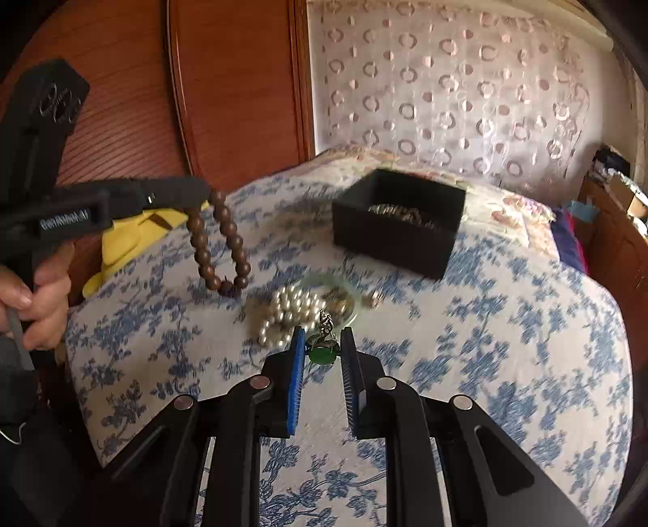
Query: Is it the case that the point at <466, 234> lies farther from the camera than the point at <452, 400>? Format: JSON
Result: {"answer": true}
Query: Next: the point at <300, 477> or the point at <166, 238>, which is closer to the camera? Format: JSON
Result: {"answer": "point at <300, 477>"}
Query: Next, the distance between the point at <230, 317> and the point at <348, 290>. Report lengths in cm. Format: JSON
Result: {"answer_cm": 11.0}
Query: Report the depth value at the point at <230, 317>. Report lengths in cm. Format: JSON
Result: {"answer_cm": 21.3}
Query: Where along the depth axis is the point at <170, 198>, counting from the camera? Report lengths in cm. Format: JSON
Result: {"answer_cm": 12.1}
